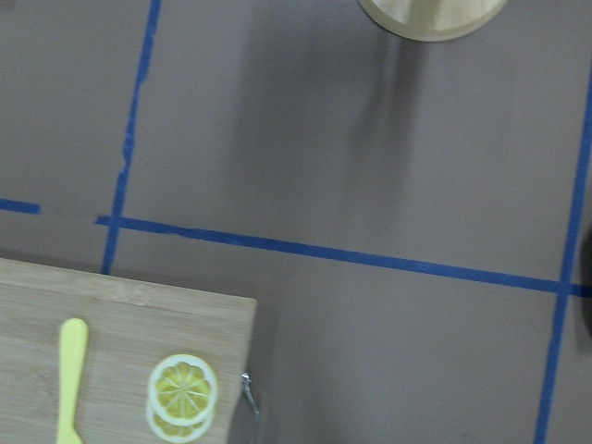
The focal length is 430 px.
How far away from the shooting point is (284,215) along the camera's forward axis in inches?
15.03

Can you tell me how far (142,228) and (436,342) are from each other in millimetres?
280

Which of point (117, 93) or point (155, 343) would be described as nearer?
point (155, 343)

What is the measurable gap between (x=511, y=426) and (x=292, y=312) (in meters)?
0.212

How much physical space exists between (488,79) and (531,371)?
0.843 ft

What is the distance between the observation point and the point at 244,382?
36.8cm

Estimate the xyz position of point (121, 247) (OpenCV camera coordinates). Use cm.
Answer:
(-15.9, 2.4, 38.8)

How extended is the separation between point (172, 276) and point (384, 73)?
26.2 centimetres

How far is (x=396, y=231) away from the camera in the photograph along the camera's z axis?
1.235 feet

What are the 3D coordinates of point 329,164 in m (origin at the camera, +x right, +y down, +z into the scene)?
(0.029, -0.050, 0.381)

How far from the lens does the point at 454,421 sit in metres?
0.369

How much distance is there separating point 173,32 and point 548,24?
1.099ft

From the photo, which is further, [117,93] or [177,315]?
[117,93]

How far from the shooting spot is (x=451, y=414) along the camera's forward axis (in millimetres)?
370

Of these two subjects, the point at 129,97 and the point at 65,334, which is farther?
the point at 129,97

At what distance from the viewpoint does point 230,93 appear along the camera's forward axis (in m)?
0.387

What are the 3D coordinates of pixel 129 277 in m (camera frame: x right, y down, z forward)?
(-0.151, 0.051, 0.387)

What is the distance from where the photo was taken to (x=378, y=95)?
381 mm

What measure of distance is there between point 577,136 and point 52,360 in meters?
0.497

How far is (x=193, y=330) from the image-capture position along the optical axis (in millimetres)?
366

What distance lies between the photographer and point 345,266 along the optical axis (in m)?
0.378
